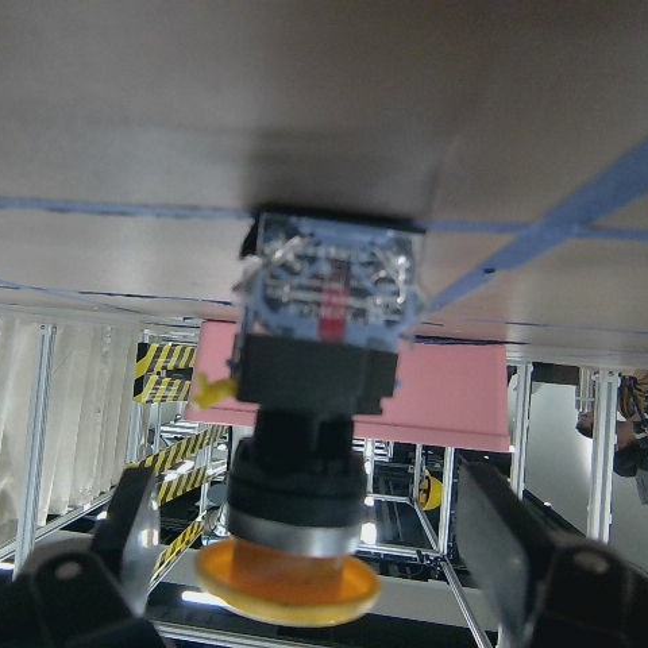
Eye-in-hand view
What do the fingertips have to move, sideways, up/down and forward/back, to reach the button @ (292,581)? A rough figure will do. Use a full sentence.
Answer:
Your fingertips get to the button @ (292,581) if you move the hand 0 centimeters to the left, 1 centimeter down and 3 centimeters back.
